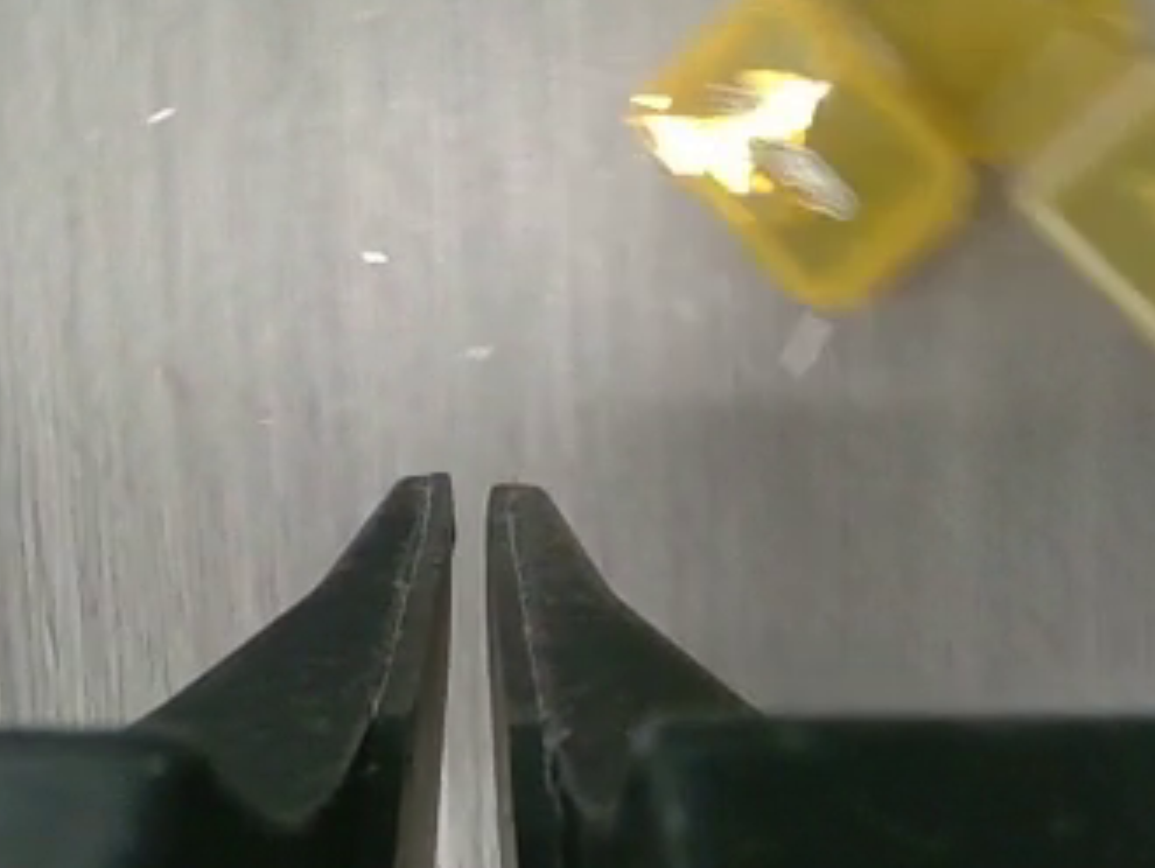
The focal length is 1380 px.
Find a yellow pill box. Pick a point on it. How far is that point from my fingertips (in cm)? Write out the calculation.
Where the fingertips would meet: at (464, 513), depth ~ 14.9 cm
Yellow pill box: at (789, 120), depth ~ 18.5 cm
Ahead = object depth - fingertip depth = 18.5 - 14.9 = 3.6 cm
Right of the fingertips ~ 4.3 cm
Down from the fingertips ~ -4.8 cm
Distance = sqrt(ahead**2 + right**2 + down**2) = sqrt(3.6**2 + 4.3**2 + (-4.8)**2) = 7.4 cm
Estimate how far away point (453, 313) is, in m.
0.224
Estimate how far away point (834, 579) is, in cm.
21.4
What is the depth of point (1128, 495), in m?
0.202
